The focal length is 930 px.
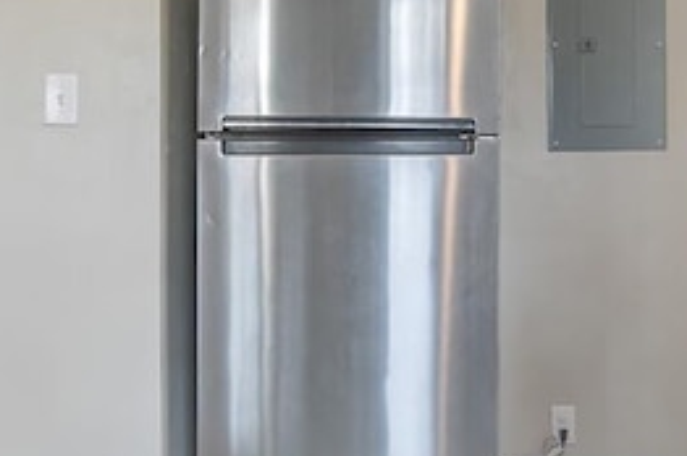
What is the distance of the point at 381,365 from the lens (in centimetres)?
199

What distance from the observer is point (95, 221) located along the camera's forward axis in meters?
2.08

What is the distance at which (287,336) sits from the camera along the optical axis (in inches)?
79.3

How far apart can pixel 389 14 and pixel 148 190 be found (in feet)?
2.14

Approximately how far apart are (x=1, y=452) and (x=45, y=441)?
0.10m

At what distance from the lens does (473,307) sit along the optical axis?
199 centimetres

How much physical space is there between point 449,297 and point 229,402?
1.74ft

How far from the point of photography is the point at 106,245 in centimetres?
208

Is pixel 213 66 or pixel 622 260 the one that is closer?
pixel 213 66

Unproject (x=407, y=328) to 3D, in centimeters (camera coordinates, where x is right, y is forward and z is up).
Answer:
(14, 199, -21)

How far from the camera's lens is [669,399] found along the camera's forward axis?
2799mm

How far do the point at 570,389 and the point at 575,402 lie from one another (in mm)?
43

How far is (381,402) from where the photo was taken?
2.00 m

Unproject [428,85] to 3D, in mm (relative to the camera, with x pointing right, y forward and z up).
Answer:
(183, 1963, 305)

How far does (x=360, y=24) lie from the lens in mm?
1957

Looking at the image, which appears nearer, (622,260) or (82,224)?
(82,224)

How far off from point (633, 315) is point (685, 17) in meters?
0.92

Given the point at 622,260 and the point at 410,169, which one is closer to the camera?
the point at 410,169

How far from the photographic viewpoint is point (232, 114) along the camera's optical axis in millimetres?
2009

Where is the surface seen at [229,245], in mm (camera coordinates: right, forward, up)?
(-244, 2032, -35)

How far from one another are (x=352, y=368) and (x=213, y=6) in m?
0.83
